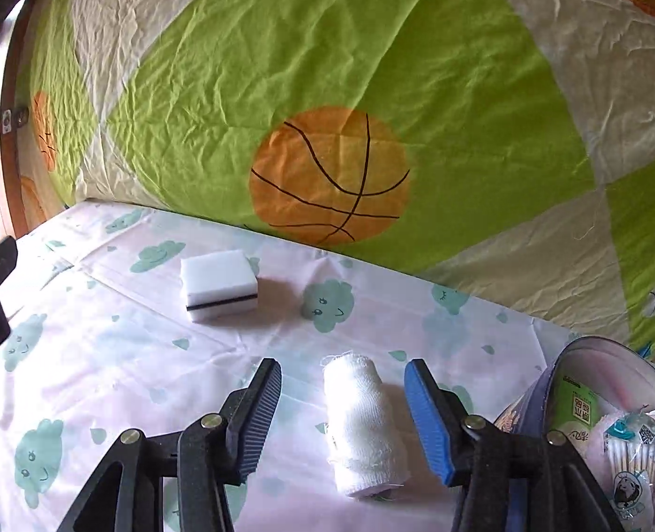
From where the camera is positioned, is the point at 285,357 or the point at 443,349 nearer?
the point at 285,357

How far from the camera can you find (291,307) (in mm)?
232

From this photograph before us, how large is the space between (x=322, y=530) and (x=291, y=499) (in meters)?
0.02

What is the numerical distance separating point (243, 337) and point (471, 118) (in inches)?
9.37

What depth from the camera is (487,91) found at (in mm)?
166

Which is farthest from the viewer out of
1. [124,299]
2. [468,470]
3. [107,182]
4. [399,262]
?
[107,182]

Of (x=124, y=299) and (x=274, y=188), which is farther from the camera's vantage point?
(x=274, y=188)

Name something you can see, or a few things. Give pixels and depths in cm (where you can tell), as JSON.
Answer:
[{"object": "cloud-print tabletop", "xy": [103, 343], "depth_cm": 16.2}, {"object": "gauze roll", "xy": [366, 430], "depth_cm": 12.1}, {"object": "white sponge block", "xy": [219, 283], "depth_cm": 20.5}, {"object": "round container", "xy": [620, 357]}]

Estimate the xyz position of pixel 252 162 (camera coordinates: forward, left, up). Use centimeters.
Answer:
(25.3, 7.0, 9.8)

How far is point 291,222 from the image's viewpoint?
288mm

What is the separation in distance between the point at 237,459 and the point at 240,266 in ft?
0.59

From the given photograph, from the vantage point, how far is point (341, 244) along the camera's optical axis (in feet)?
0.97

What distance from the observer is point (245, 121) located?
0.753 ft

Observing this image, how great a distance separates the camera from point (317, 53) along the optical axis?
7.24 inches

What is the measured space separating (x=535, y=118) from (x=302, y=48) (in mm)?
192

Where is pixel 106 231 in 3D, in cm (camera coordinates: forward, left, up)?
(29.6, 28.9, 5.2)

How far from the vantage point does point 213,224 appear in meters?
0.32

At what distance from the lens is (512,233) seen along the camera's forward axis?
0.778 feet
